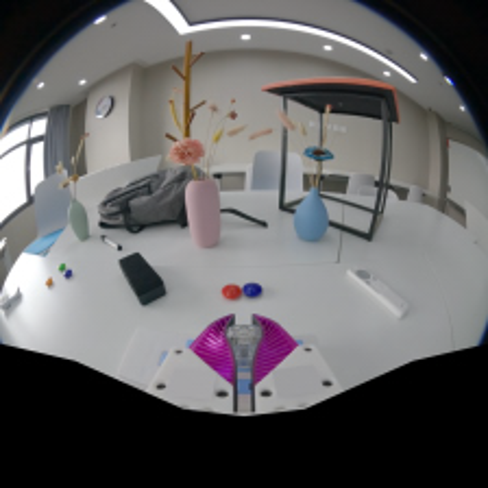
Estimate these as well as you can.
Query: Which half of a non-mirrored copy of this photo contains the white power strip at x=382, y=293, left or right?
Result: right
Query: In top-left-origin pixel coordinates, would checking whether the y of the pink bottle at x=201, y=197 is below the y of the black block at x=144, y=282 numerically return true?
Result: yes
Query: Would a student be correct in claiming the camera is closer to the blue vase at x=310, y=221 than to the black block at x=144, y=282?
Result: no
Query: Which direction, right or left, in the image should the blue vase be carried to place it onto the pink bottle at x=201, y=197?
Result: left
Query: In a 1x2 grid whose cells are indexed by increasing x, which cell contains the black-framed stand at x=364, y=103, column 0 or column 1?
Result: column 1
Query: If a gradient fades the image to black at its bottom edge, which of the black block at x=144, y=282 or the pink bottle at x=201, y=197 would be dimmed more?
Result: the black block
